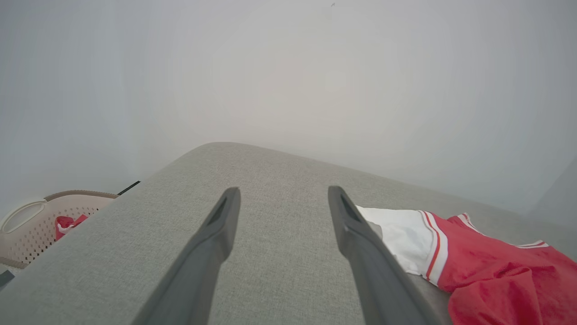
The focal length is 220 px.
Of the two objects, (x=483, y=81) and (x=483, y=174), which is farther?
(x=483, y=174)

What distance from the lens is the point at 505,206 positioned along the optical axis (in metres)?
0.652

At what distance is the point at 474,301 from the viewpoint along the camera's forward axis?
20.4 centimetres

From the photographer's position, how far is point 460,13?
47.2cm

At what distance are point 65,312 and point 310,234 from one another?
26.1 centimetres

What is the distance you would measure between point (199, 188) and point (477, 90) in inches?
26.52

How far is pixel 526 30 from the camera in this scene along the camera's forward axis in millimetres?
464

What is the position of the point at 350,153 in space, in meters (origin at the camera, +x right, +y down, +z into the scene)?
(0.187, -0.008, 0.652)

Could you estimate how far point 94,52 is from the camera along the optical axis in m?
0.582

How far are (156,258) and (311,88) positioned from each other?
501 millimetres

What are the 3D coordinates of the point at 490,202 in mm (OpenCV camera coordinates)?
(625, 145, 655)

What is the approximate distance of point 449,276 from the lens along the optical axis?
0.244m

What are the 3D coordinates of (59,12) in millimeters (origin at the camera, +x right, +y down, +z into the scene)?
(-530, -335, 480)

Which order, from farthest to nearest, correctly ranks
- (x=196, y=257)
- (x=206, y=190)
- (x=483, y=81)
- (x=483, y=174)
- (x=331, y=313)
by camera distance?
(x=483, y=174) > (x=483, y=81) > (x=206, y=190) > (x=331, y=313) > (x=196, y=257)

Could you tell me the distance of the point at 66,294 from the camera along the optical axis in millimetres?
199

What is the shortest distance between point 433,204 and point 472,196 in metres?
0.391

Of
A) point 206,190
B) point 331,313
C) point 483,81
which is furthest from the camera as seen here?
point 483,81

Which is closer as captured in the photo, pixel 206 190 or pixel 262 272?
pixel 262 272

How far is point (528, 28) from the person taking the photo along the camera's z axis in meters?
0.463

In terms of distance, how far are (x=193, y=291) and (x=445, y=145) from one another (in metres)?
0.719

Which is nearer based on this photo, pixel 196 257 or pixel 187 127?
pixel 196 257

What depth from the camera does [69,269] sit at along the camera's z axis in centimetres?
21.9

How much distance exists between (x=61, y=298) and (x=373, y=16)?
0.686m
